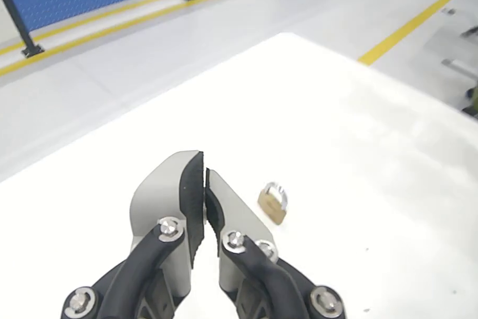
Q1. How wide must the gripper open to fit around the brass lock, in meters?
A1. around 0.043m

Q2. How far away from the viewer does the brass lock sit, in meters?
A2. around 0.333m

